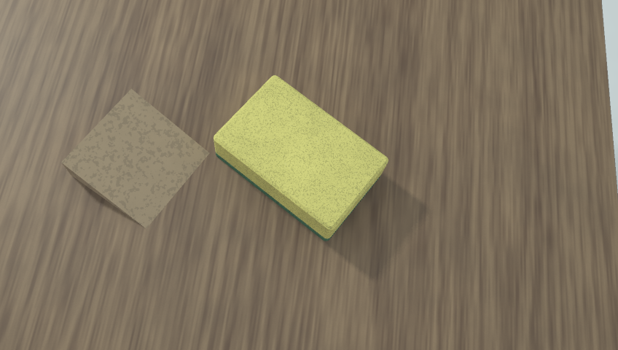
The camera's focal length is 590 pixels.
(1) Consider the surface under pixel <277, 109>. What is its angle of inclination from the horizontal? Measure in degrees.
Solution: 0
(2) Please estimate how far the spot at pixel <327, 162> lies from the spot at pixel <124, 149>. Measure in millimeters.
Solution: 152
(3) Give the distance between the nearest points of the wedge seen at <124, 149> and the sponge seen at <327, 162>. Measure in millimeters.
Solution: 5
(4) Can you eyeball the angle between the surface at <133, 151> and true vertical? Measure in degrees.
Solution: 72
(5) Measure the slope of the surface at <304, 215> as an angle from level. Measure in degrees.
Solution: 89
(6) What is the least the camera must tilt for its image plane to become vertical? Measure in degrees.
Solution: 68
